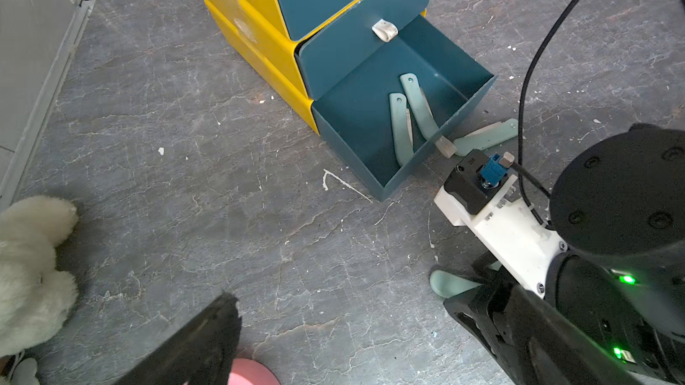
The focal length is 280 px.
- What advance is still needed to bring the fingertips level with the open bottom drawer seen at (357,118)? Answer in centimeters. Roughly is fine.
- 28 centimeters
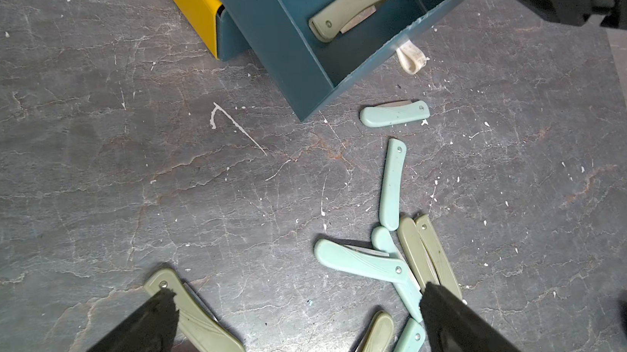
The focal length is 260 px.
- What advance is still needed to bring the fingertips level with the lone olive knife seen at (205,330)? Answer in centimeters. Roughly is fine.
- 6 centimeters
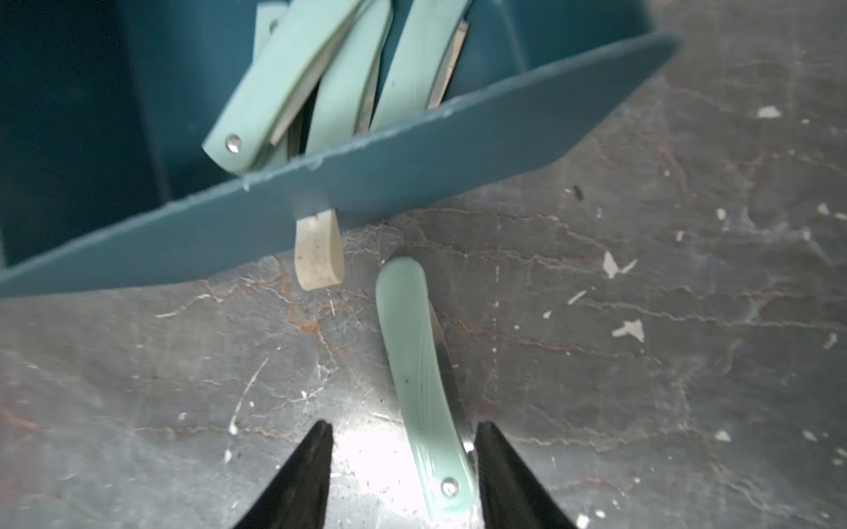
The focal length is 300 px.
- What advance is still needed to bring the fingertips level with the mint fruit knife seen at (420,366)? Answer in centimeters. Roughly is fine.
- 3 centimeters
